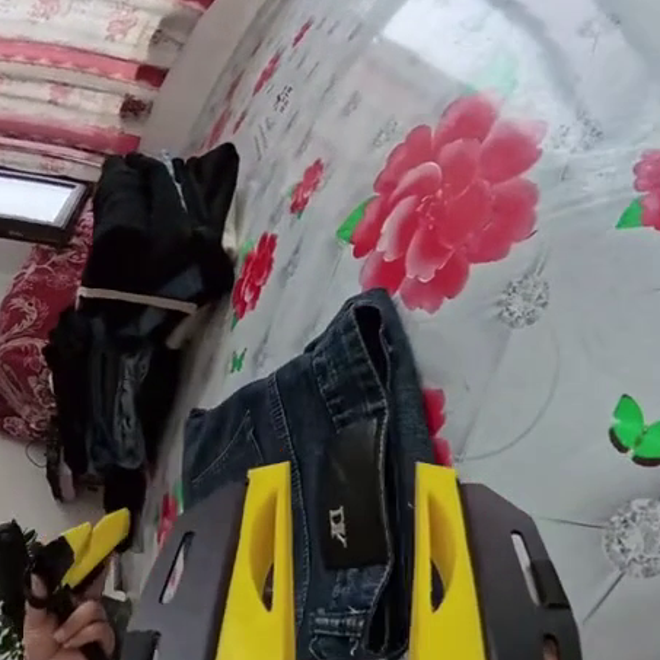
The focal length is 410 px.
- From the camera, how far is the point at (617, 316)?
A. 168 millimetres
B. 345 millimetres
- A
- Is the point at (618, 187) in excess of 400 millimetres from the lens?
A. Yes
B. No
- B
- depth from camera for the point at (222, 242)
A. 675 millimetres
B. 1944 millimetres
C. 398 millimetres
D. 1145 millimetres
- A
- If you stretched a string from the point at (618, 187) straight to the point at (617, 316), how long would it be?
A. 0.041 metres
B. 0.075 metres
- B
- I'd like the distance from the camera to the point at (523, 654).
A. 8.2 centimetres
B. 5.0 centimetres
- B
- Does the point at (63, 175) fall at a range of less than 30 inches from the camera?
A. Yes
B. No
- B
